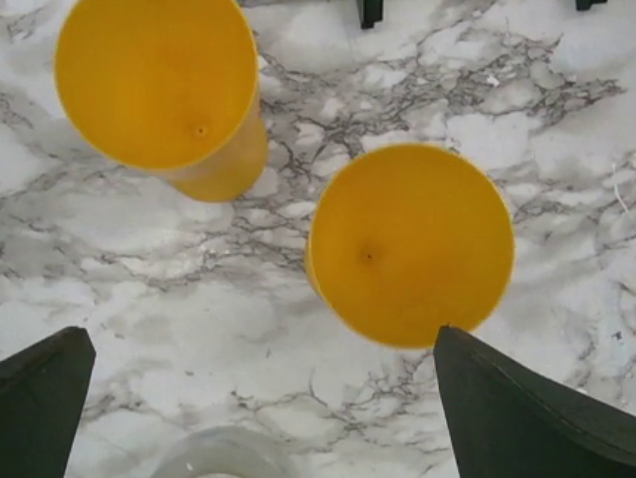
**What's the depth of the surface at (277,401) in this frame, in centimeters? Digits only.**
39.3

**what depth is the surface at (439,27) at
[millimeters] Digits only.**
410

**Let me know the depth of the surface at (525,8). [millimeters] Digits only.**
414

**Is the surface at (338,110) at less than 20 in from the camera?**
yes

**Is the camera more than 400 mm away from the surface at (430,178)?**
no

